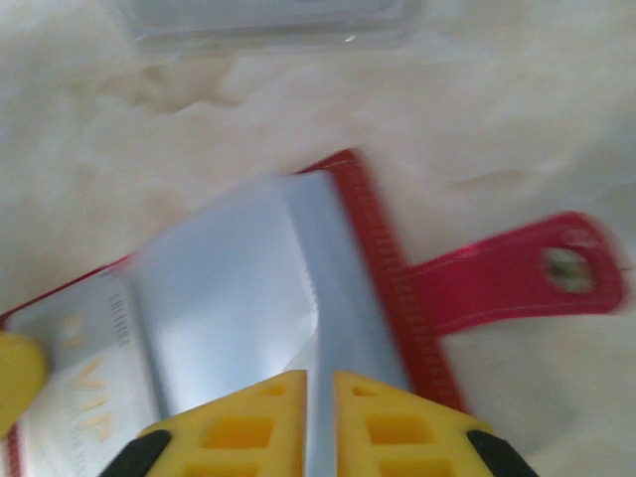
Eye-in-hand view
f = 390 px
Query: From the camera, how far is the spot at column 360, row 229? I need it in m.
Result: 0.119m.
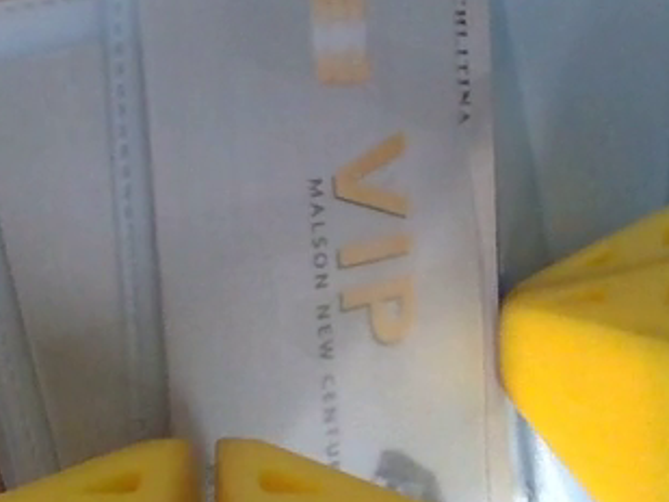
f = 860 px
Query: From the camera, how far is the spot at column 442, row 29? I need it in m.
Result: 0.112m.
